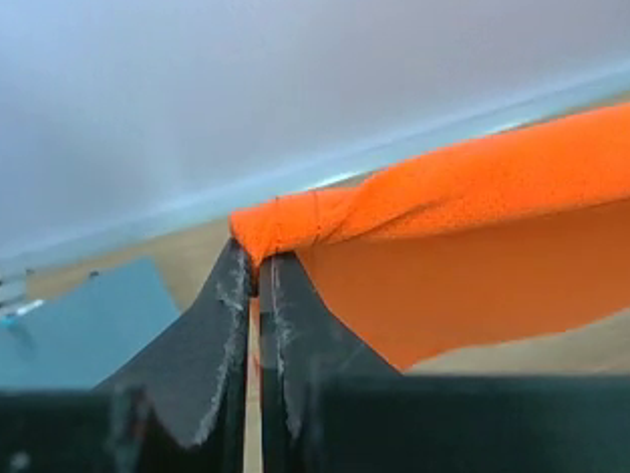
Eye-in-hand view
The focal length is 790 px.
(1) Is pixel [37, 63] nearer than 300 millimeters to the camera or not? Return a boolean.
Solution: False
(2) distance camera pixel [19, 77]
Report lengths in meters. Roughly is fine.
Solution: 0.67 meters
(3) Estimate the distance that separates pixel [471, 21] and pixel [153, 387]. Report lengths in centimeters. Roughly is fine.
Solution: 74 centimeters
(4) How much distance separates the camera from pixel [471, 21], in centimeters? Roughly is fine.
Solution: 77 centimeters
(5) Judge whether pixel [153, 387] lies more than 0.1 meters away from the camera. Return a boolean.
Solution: False
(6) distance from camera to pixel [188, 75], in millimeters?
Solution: 724 millimeters
